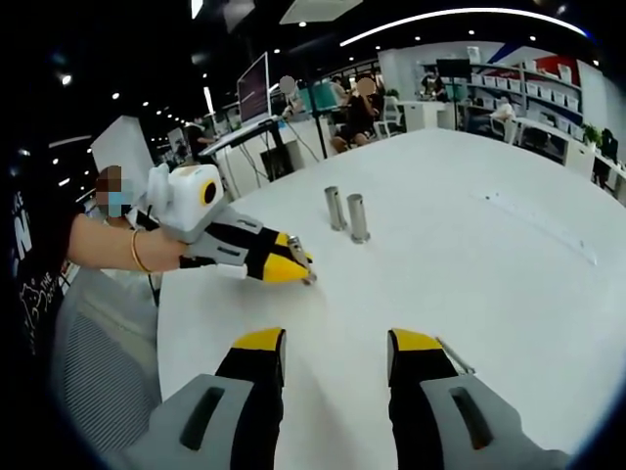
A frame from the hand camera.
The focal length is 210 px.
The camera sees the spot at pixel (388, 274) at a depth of 22.3 cm.
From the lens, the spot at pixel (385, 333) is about 17.0 cm away.
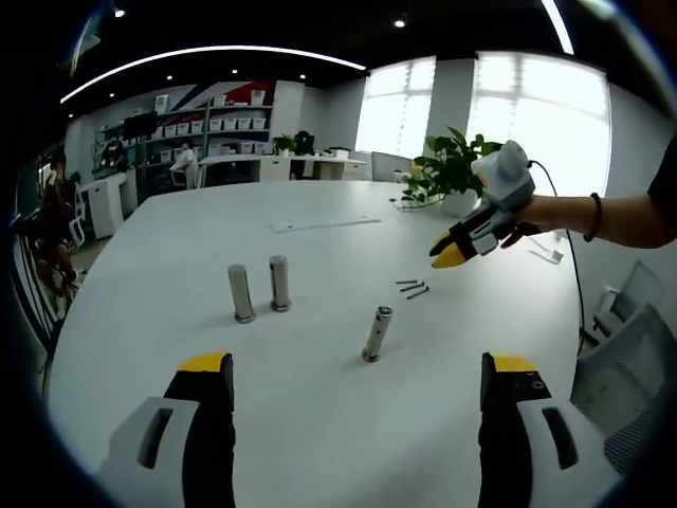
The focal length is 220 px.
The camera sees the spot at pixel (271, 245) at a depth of 39.5 cm.
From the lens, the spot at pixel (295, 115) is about 461.8 cm away.
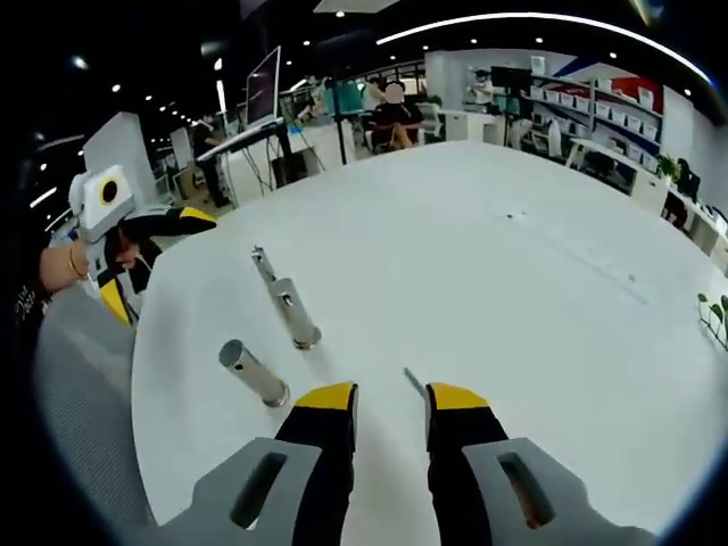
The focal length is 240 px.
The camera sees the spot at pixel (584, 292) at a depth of 19.7 cm.
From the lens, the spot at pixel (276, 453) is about 5.2 cm away.
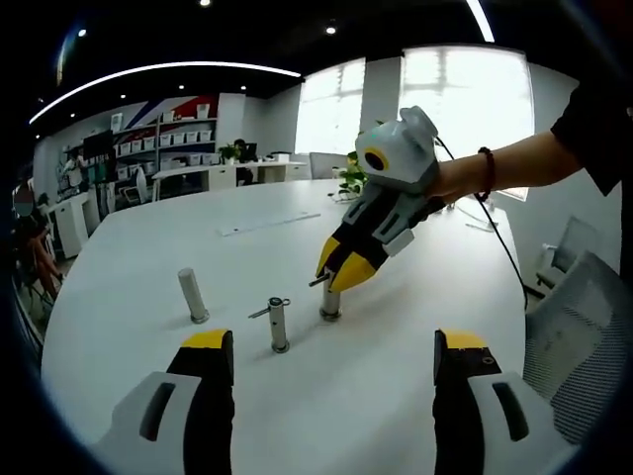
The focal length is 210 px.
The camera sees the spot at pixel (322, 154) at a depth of 176.7 cm.
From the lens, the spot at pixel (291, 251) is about 38.6 cm away.
